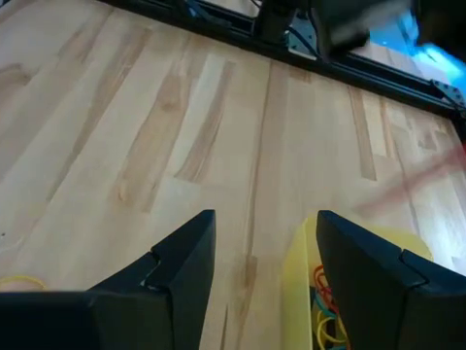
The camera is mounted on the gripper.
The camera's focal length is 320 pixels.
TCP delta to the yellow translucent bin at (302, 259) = right by 0.036 meters / down by 0.098 meters / forward by 0.118 meters
